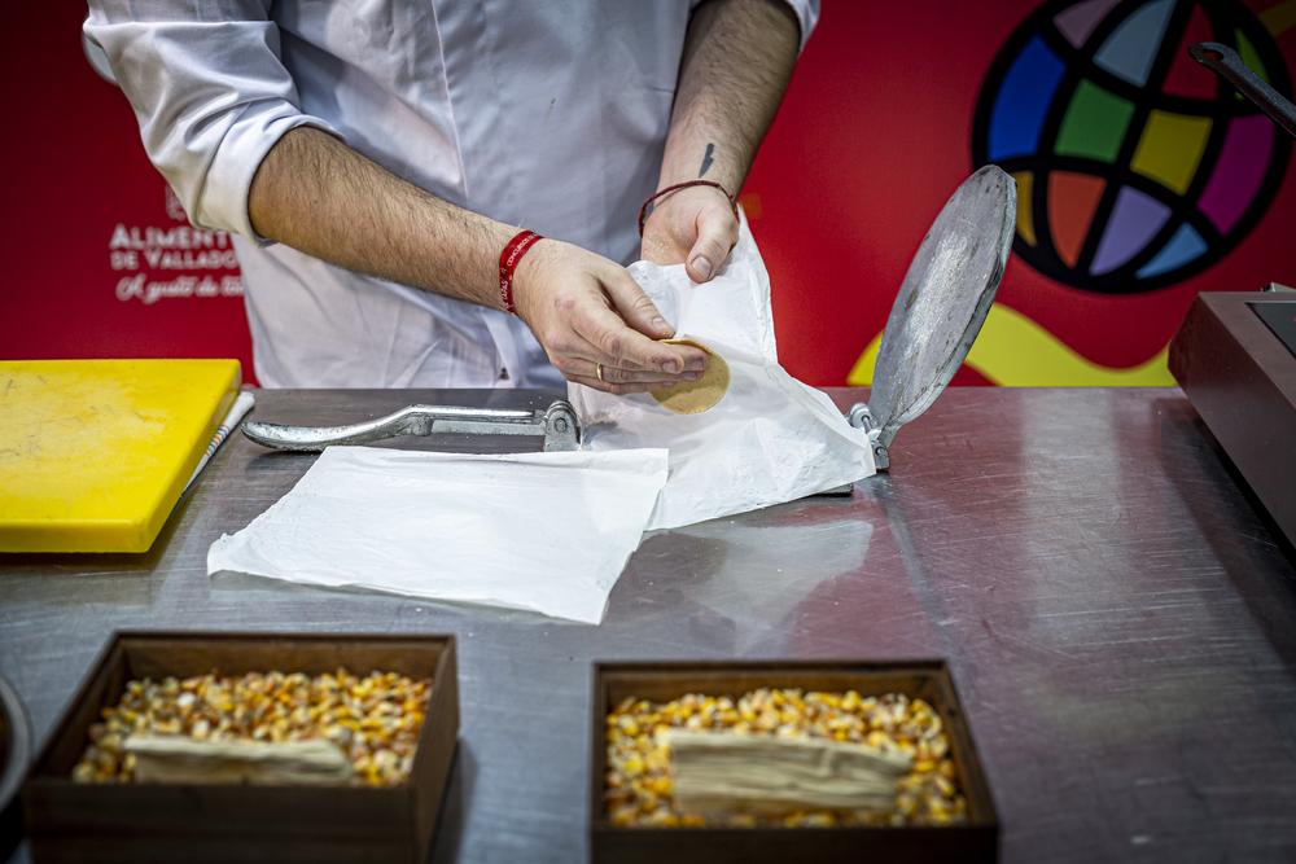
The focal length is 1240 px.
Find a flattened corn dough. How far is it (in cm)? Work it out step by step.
Pixel: (695, 389)
Edge pixels: (666, 409), (723, 359)
Size in the image = √((723 − 666)² + (409 − 359)²) = 76 px
Real size ≈ 5.0 cm
Depth = focal length × real size / size in the image = 1240 × 5.0 / 76 = 81.6 cm
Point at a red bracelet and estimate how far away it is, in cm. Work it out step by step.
Pixel: (682, 187)
Edge pixels: (639, 209), (723, 188)
Size in the image = √((723 − 639)² + (209 − 188)²) = 87 px
Real size ≈ 6.5 cm
Depth = focal length × real size / size in the image = 1240 × 6.5 / 87 = 92.6 cm
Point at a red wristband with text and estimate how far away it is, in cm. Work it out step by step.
Pixel: (511, 264)
Edge pixels: (504, 307), (524, 231)
Size in the image = √((524 − 504)² + (307 − 231)²) = 79 px
Real size ≈ 5.5 cm
Depth = focal length × real size / size in the image = 1240 × 5.5 / 79 = 86.3 cm
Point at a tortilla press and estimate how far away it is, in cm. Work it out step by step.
Pixel: (901, 358)
Edge pixels: (263, 446), (994, 285)
Size in the image = √((994 − 263)² + (446 − 285)²) = 749 px
Real size ≈ 47.9 cm
Depth = focal length × real size / size in the image = 1240 × 47.9 / 749 = 79.3 cm
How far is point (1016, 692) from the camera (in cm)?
63.8
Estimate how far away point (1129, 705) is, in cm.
63.0
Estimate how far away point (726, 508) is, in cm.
77.6
